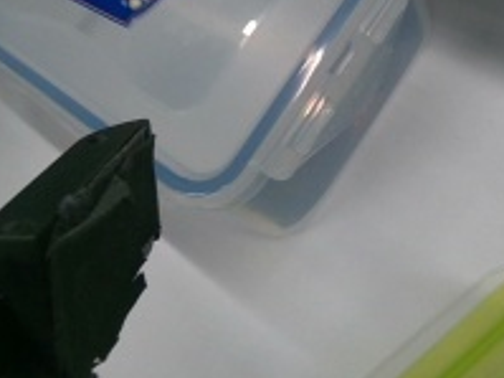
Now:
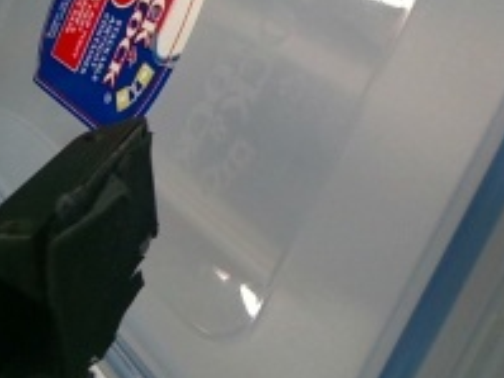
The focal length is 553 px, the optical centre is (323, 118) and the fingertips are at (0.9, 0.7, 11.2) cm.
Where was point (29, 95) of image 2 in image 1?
[60, 5]
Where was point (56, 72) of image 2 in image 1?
out of view
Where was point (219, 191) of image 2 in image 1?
[181, 49]
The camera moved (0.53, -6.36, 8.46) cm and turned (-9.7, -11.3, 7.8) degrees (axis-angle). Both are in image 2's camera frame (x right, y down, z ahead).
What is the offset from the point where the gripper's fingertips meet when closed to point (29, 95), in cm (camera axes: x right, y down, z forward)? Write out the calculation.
In image 1: (60, 5)
Lens distortion: small
Without the rotation = (60, 5) rotated by (9.7, 11.3, -7.8) degrees = (157, -55)
Disparity in y = -55 - 95 = -150 px
Pixels from centre = -55 - 118 = -173 px
Depth = (focal length * move down - pixels from centre * move ahead) / disparity = (553 * (-6.36) - (-173) * 8.46) / (-150) = (-3517.08 - (-1463.58)) / (-150) = -2053.5 / (-150) = 13.7 cm
Right of the camera = (x - centre x) * depth / focal length = (29 - 323) * 13.7 / 553 = -7.3 cm
Down from the camera = (y - centre y) * depth / focal length = (95 - 118) * 13.7 / 553 = -0.6 cm
Offset = (right, down, depth) - fingertips = (-7.3, -0.6, 13.7) - (0.9, 0.7, 11.2) = (-8.2, -1.3, 2.5) cm
Would closing now pinch that exact spot? no
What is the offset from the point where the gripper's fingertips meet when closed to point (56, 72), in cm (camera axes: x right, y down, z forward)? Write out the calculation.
In image 1: out of view, so can't triangulate
Estimated depth ~ 12.9 cm
Right of the camera = (x - centre x) * depth / focal length = (56 - 323) * 12.9 / 553 = -6.2 cm
Down from the camera = (y - centre y) * depth / focal length = (72 - 118) * 12.9 / 553 = -1.1 cm
Offset = (right, down, depth) - fingertips = (-6.2, -1.1, 12.9) - (0.9, 0.7, 11.2) = (-7.1, -1.8, 1.7) cm
Would closing now pinch that exact spot? no
